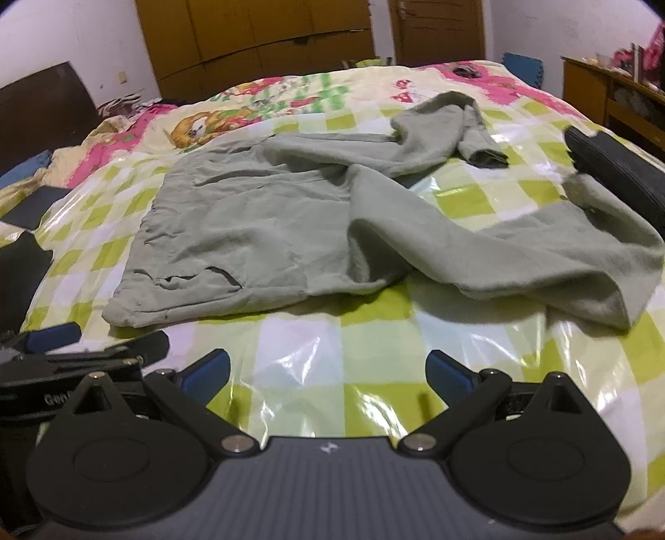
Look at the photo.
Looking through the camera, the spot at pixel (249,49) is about 1756 mm away.
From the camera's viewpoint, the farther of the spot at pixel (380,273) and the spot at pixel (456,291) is the spot at pixel (380,273).
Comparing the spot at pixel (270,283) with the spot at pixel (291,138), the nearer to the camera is the spot at pixel (270,283).
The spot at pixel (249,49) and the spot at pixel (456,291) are 2381 mm apart.
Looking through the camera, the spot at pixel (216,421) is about 62 mm away.
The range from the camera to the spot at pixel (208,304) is 224 mm.
